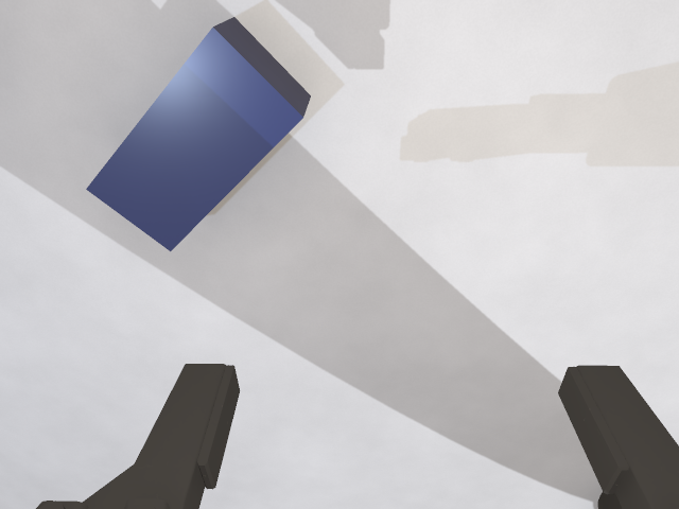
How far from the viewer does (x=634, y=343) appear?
246 mm

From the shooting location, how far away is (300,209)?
20.9 centimetres

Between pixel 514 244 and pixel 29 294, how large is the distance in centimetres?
25.2

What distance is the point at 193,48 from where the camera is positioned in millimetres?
173

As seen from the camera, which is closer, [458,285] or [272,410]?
[458,285]

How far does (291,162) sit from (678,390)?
0.259 metres

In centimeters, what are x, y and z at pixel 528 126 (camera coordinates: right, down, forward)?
(7.7, -5.2, 18.4)

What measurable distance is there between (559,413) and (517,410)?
0.086 ft

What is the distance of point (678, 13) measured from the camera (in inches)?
6.32

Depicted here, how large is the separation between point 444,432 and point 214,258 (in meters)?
0.186

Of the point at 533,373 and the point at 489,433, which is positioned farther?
the point at 489,433

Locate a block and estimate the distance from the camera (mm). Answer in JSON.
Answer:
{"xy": [202, 135], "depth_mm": 161}

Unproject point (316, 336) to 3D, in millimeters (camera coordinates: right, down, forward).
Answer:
(-13, 46, 253)

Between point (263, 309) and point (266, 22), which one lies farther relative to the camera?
point (263, 309)

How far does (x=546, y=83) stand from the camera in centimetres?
17.5

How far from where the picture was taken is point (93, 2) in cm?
16.6

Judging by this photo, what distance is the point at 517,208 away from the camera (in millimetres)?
205

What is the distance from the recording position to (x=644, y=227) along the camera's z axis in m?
0.208
